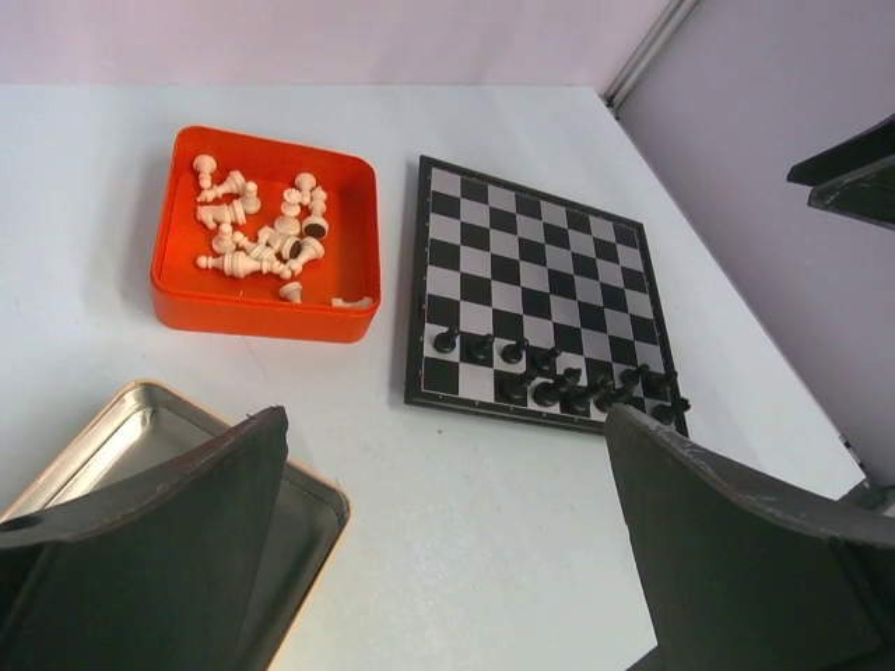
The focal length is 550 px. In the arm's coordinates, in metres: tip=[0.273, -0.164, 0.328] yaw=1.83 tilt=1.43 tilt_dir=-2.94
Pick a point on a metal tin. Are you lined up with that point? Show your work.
Metal tin: pixel (147, 425)
Where the gripper would land if lowered vertically: (300, 570)
Error right in the image ≈ -0.126 m
Error up in the image ≈ 0.095 m
Image right, in the arm's axes = (cos(yaw), sin(yaw)) = (cos(1.83), sin(1.83)) = (-0.256, 0.967)
Image up, in the arm's axes = (-sin(yaw), cos(yaw)) = (-0.967, -0.256)
Move = error right × image right + error up × image up = -0.126 × (-0.256, 0.967) + 0.095 × (-0.967, -0.256) = (-0.060, -0.146) m
Target = tip + move = (0.273, -0.164) + (-0.060, -0.146) = (0.213, -0.310) m
Distance to move = √((-0.060)² + (-0.146)²) = 0.158 m
Lined up (within 0.02 m)? 0.158 ≥ 0.02, so no
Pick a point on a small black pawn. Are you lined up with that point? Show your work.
Small black pawn: pixel (445, 341)
Where the gripper would land if lowered vertically: (300, 570)
Error right in the image ≈ 0.104 m
Error up in the image ≈ 0.202 m
Image right, in the arm's axes = (cos(yaw), sin(yaw)) = (cos(1.83), sin(1.83)) = (-0.256, 0.967)
Image up, in the arm's axes = (-sin(yaw), cos(yaw)) = (-0.967, -0.256)
Move = error right × image right + error up × image up = 0.104 × (-0.256, 0.967) + 0.202 × (-0.967, -0.256) = (-0.222, 0.049) m
Target = tip + move = (0.273, -0.164) + (-0.222, 0.049) = (0.051, -0.115) m
Distance to move = √((-0.222)² + 0.049²) = 0.227 m
Lined up (within 0.02 m)? 0.227 ≥ 0.02, so no
